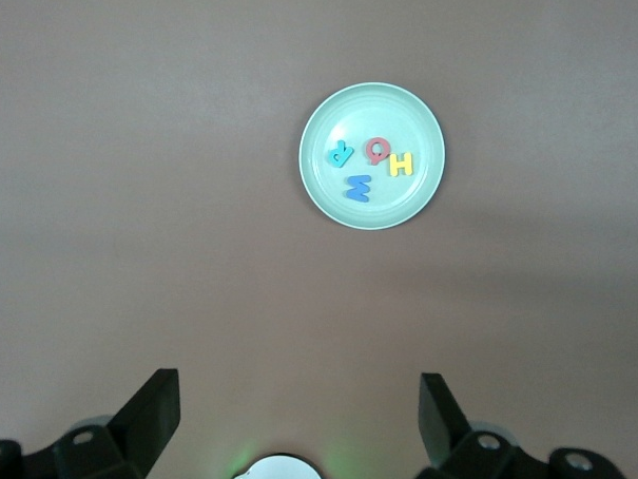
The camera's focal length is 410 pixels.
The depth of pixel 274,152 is 59.7 centimeters.
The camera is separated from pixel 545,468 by 10.0 centimeters.
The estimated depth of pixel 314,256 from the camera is 62.8 centimeters.
